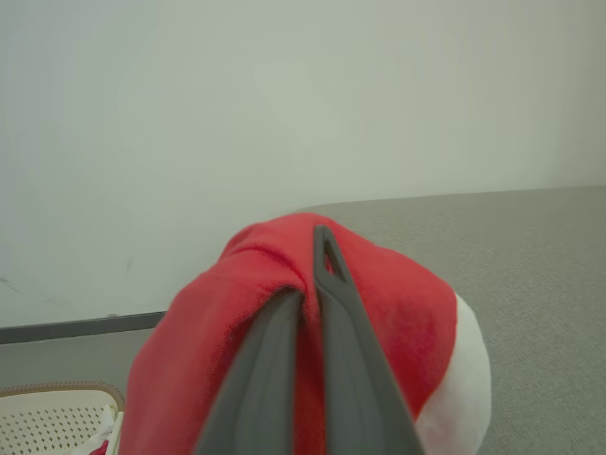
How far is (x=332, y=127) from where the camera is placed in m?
0.599

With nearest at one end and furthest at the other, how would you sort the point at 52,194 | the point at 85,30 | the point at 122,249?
the point at 85,30
the point at 52,194
the point at 122,249

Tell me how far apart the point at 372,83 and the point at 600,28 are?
0.491 metres

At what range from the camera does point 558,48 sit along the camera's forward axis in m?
0.600

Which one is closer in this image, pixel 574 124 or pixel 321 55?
pixel 321 55

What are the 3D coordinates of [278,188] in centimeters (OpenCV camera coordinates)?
(-5.0, -8.3, 64.3)

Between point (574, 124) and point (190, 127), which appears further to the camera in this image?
point (574, 124)

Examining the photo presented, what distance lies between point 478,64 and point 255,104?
1.413 feet

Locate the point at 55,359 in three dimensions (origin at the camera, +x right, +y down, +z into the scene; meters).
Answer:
(-0.539, 0.288, 0.642)

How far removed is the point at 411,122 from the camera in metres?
0.624

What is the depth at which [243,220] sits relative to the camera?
668 millimetres

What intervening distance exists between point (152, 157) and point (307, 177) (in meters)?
0.301

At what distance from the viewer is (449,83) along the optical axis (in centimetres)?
59.6

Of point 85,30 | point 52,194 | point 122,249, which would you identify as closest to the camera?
point 85,30

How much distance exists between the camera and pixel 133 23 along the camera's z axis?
44.8 cm

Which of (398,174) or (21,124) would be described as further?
(398,174)

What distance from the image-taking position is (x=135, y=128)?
1.735ft

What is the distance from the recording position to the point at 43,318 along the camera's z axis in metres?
0.687

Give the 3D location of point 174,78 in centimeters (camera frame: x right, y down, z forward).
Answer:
(-21.3, -24.9, 50.1)

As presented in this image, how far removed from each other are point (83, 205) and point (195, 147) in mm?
249

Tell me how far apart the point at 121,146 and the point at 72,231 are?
0.706 feet

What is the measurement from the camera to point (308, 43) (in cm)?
51.1

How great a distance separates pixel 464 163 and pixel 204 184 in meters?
0.569
